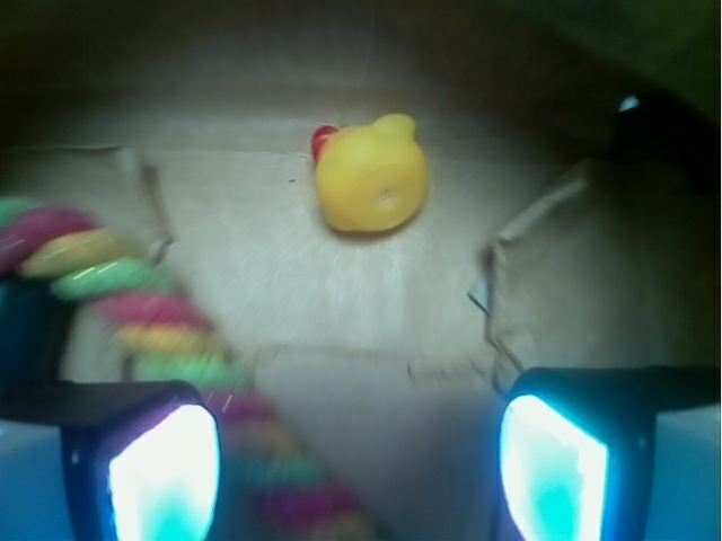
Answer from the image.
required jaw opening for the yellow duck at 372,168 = 30 millimeters
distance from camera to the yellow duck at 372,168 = 94 millimeters
